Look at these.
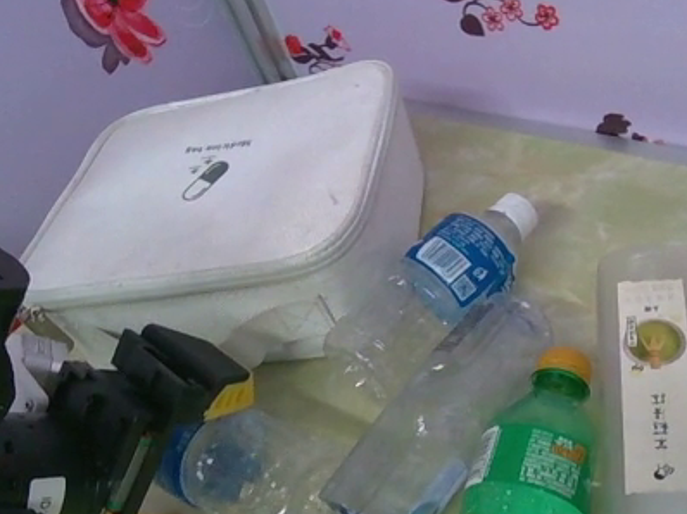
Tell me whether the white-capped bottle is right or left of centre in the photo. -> right
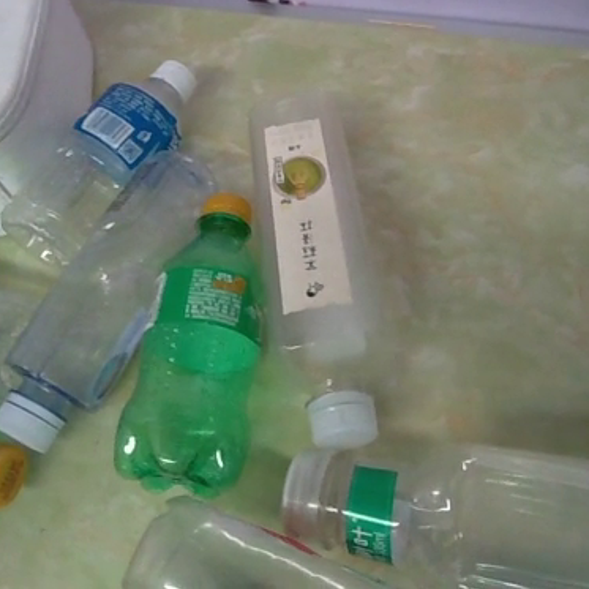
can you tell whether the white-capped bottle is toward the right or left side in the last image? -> left
